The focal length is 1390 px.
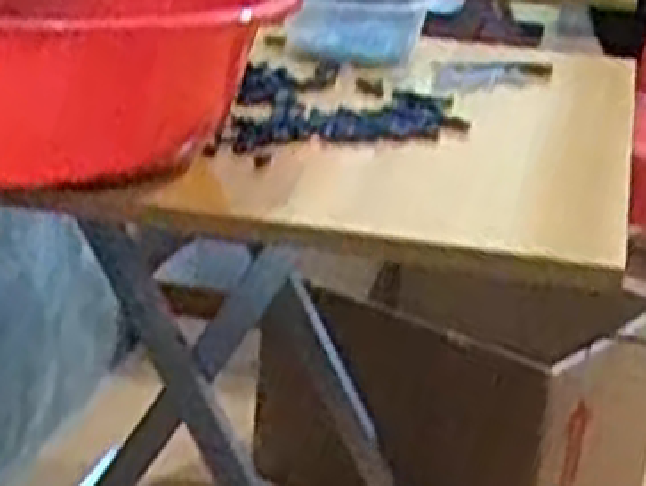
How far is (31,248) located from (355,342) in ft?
1.343

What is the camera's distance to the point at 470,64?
3.959 feet

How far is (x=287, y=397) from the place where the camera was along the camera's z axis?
133.4 centimetres

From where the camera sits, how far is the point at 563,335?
50.10 inches

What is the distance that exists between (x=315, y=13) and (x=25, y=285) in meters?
0.469

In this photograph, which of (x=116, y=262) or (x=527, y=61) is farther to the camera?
(x=527, y=61)

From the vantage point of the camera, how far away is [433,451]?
129.4cm

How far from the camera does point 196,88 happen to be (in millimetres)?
836

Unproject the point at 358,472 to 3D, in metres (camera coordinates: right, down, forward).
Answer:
(0.034, 0.217, 1.307)

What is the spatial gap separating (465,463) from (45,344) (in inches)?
20.01

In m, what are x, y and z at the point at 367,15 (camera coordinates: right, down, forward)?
(0.038, -0.197, 1.205)

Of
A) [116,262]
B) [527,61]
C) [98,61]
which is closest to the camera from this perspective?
[98,61]

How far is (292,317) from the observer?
4.199 feet

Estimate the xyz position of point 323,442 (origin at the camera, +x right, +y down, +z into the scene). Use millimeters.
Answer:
(0, 191, 1323)

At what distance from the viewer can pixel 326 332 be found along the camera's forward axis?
4.160 feet

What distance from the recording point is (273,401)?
1369 mm

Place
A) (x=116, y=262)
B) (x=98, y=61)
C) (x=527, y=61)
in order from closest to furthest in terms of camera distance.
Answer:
(x=98, y=61) < (x=116, y=262) < (x=527, y=61)

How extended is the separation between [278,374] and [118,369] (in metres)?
0.444

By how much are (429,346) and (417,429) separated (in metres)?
0.080

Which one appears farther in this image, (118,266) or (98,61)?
(118,266)

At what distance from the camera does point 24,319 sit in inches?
57.93

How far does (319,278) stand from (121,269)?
0.382 m

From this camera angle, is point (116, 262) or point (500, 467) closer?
point (116, 262)
